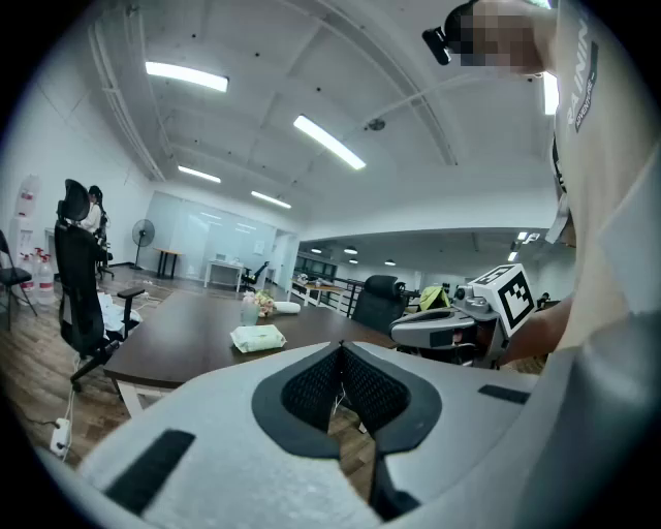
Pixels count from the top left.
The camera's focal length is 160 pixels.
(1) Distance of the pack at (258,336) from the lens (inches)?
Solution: 19.2in.
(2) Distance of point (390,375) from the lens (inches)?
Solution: 2.4in.
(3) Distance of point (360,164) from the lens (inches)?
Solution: 86.8in.
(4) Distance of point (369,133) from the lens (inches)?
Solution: 90.3in.
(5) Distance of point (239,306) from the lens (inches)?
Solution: 34.6in.
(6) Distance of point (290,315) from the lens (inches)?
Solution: 38.8in.
